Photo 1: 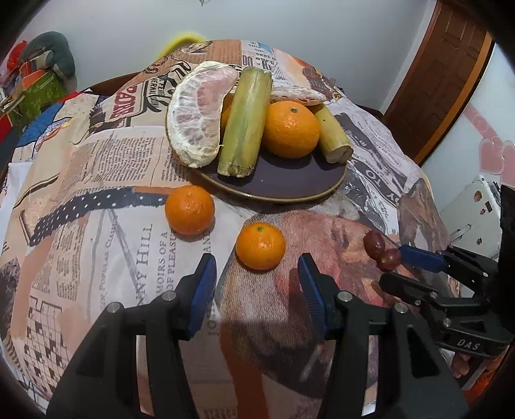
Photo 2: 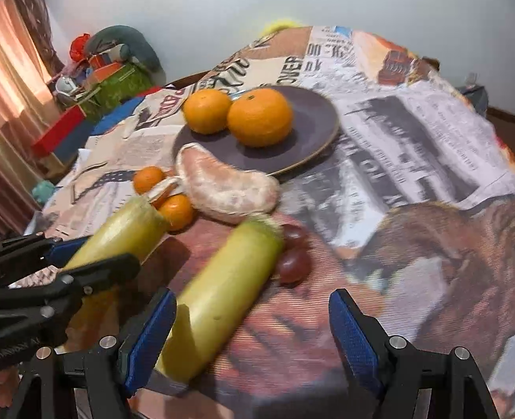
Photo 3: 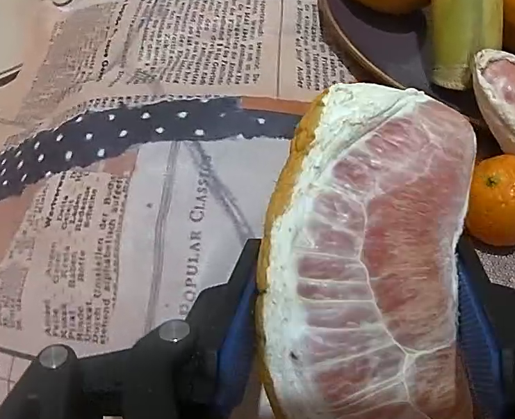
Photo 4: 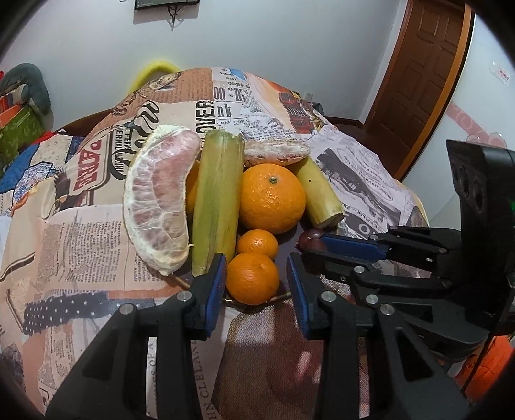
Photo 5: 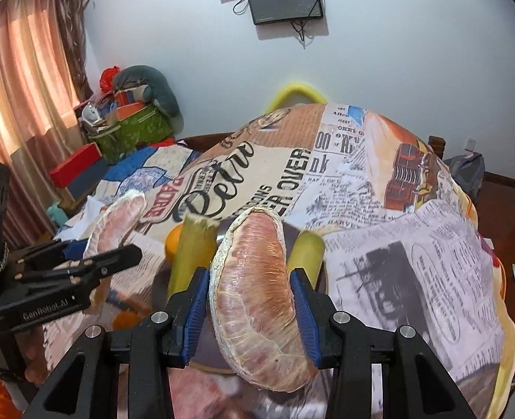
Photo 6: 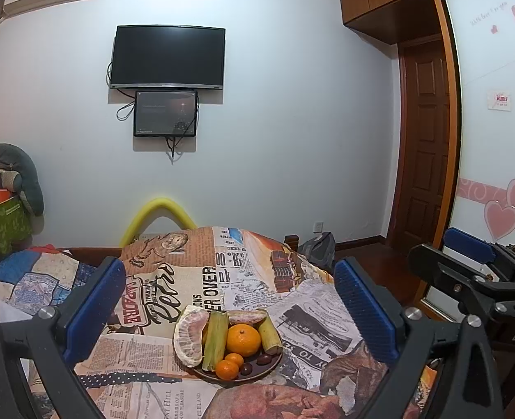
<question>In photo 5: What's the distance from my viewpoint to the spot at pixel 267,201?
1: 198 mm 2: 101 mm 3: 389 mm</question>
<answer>3: 389 mm</answer>
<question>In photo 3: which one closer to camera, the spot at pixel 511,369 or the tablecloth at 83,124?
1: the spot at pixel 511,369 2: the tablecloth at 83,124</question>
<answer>1: the spot at pixel 511,369</answer>
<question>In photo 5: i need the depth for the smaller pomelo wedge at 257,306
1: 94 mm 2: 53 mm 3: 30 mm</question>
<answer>1: 94 mm</answer>
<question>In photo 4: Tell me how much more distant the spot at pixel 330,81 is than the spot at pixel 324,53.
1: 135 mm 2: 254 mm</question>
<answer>2: 254 mm</answer>
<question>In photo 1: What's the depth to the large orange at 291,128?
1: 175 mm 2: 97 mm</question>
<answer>1: 175 mm</answer>
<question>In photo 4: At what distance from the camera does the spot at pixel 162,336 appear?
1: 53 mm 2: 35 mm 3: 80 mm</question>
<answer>1: 53 mm</answer>
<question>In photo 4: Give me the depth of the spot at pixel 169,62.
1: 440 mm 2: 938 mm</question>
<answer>2: 938 mm</answer>
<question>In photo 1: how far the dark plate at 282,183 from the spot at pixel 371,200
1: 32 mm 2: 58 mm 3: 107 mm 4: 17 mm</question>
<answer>3: 107 mm</answer>
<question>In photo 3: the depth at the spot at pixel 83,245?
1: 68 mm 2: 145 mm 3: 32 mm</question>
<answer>2: 145 mm</answer>
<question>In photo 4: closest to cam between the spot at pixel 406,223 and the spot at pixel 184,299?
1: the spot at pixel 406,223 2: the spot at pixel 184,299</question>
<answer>2: the spot at pixel 184,299</answer>
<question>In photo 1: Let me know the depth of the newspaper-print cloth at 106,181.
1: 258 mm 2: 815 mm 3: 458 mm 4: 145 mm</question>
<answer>4: 145 mm</answer>
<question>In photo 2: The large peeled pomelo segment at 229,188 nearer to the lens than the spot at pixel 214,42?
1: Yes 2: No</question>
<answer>1: Yes</answer>
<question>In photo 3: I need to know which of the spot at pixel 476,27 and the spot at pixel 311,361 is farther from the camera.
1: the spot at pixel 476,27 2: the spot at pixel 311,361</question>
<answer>1: the spot at pixel 476,27</answer>
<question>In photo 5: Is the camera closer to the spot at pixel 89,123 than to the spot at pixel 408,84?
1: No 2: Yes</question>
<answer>1: No</answer>
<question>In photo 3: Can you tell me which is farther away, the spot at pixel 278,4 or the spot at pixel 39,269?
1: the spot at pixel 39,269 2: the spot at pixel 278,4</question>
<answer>2: the spot at pixel 278,4</answer>
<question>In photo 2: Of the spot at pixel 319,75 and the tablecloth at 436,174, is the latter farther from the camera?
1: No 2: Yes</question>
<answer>1: No</answer>
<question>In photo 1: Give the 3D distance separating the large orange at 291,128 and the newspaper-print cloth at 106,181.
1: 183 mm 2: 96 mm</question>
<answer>1: 183 mm</answer>
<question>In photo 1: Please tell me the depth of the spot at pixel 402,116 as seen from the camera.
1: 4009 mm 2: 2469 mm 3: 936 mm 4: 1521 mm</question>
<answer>4: 1521 mm</answer>
